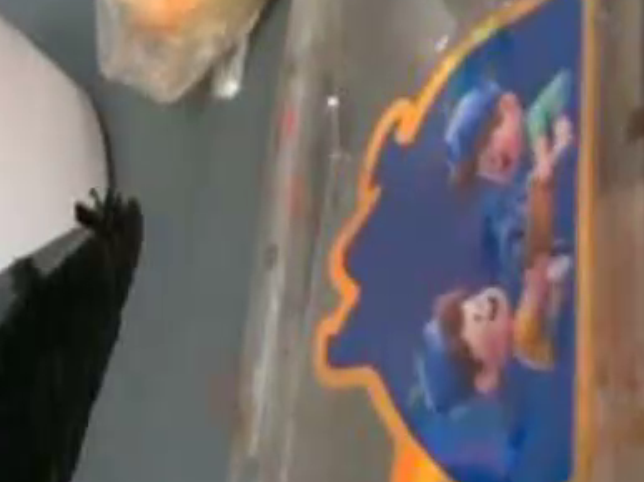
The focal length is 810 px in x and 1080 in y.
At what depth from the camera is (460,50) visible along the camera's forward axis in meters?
0.143

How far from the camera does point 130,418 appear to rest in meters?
0.260

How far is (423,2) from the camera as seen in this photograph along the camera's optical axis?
6.17 inches

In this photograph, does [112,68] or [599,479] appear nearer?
[599,479]

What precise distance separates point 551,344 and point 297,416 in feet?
0.163

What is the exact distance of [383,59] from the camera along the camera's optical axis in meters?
0.157

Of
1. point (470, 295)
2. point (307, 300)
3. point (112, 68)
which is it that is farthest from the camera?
point (112, 68)

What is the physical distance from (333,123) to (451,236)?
1.54 inches

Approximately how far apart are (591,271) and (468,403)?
2.3 centimetres

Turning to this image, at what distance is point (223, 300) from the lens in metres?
0.240

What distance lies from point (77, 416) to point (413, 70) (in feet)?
0.252

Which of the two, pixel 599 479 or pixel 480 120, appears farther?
pixel 480 120

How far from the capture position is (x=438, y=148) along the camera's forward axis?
138 mm

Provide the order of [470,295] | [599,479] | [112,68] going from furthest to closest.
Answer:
1. [112,68]
2. [470,295]
3. [599,479]

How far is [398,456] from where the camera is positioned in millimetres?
124

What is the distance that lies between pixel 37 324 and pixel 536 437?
6.4cm

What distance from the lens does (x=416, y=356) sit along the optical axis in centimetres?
12.7

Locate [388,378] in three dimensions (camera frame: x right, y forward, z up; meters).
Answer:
(0.011, 0.130, -0.017)

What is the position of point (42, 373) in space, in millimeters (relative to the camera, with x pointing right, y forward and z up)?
(-32, 97, -11)

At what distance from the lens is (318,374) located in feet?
0.465

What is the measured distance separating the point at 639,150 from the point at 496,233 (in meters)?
0.024

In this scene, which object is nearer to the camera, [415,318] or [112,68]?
[415,318]

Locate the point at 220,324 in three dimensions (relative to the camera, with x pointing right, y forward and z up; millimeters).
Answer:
(-28, 238, -18)
